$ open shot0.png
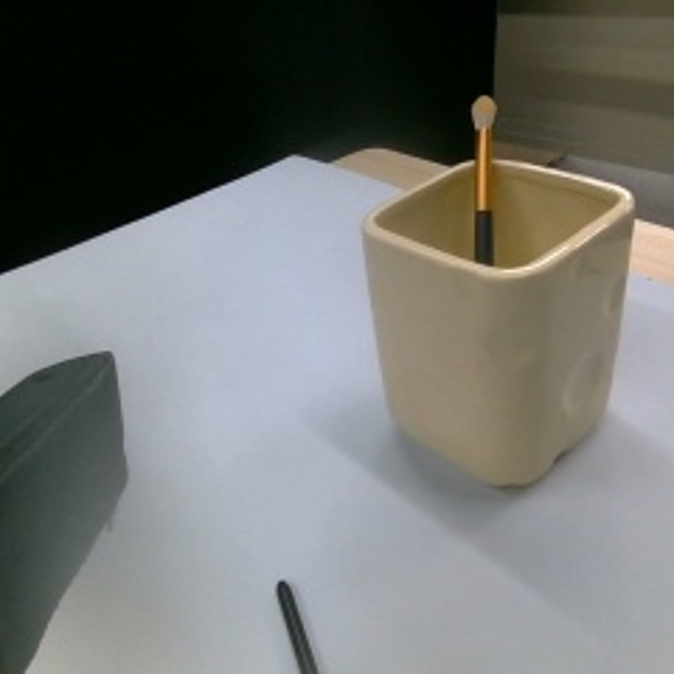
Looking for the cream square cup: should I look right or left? Right.
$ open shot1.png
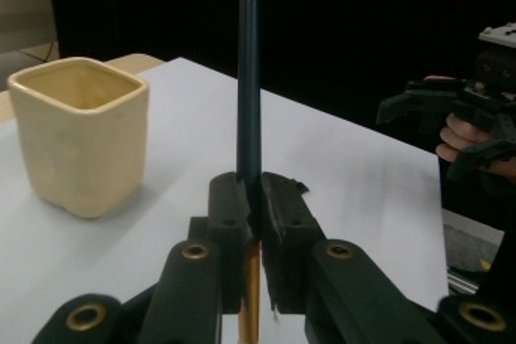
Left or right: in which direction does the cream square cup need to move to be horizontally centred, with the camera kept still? Right.
